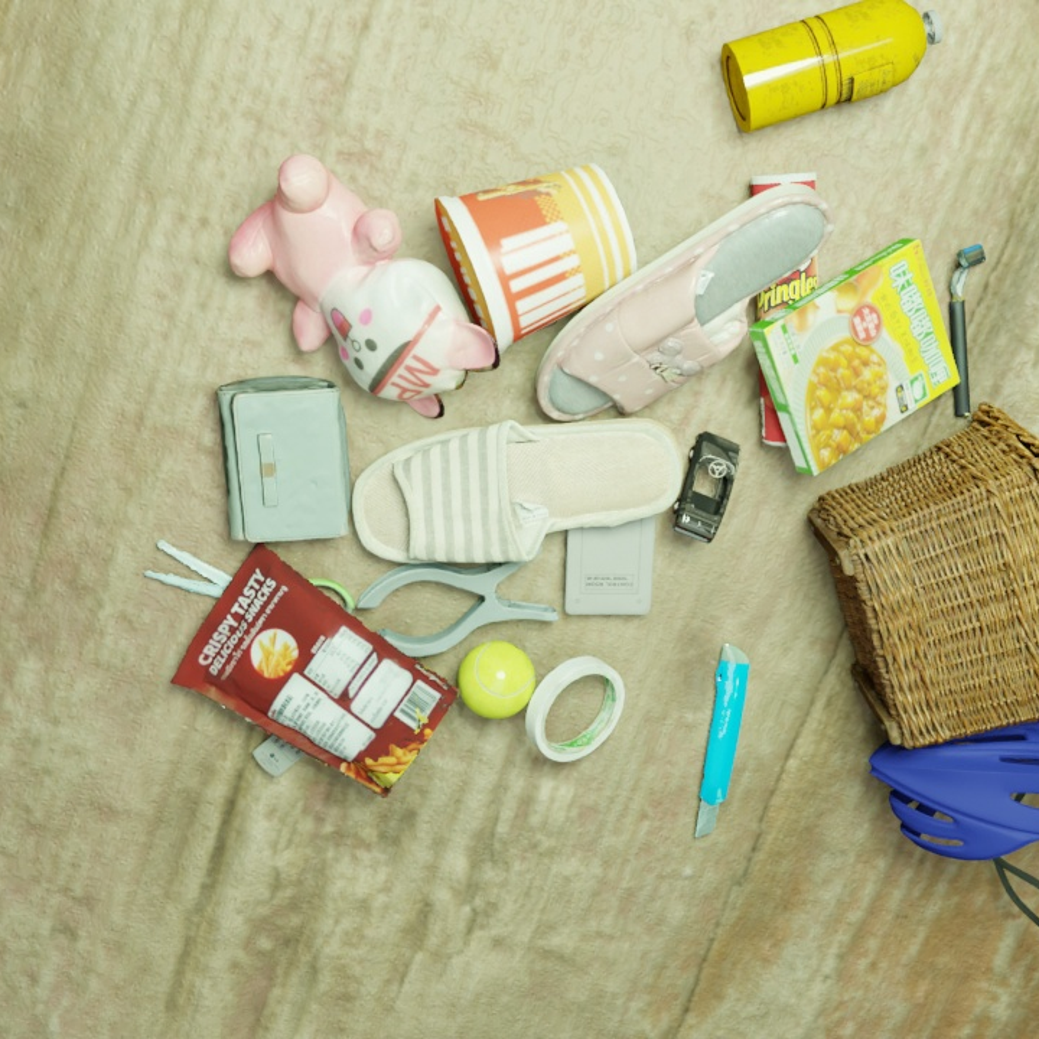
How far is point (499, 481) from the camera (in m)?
1.04
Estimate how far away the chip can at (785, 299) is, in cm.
107.5
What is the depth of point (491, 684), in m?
1.08
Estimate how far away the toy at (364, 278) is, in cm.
100.9
